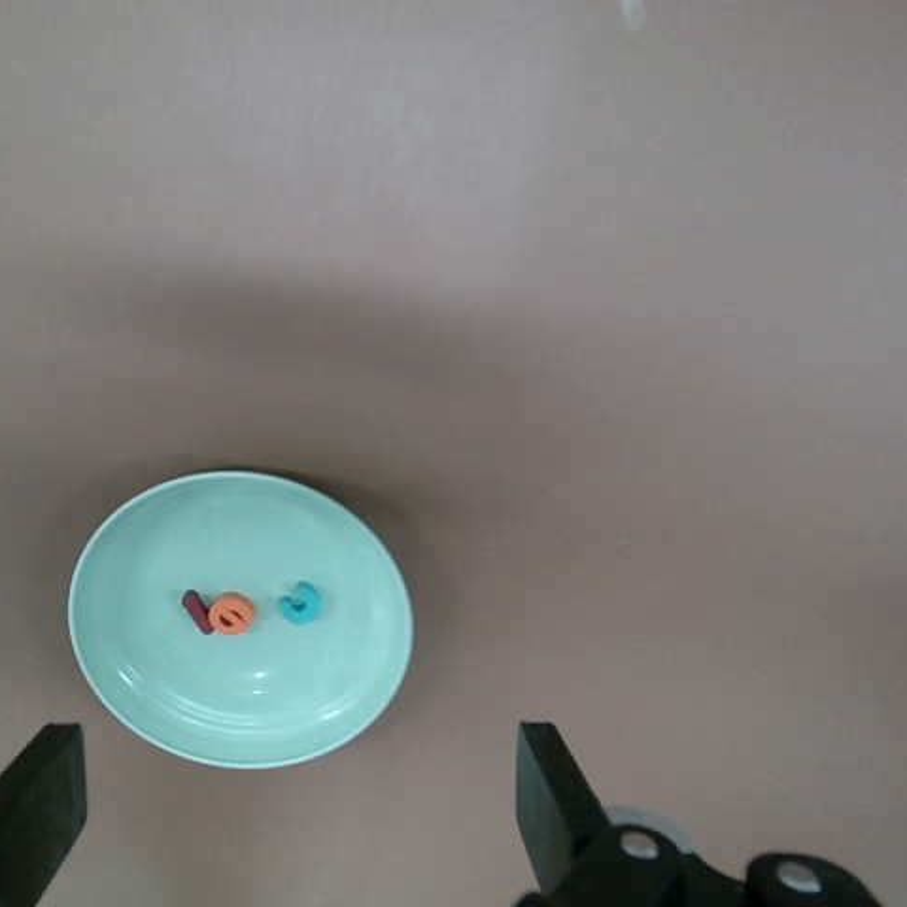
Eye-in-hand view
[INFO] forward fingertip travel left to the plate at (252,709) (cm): 29
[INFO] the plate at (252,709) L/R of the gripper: left
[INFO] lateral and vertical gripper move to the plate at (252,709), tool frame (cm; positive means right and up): -5, -12
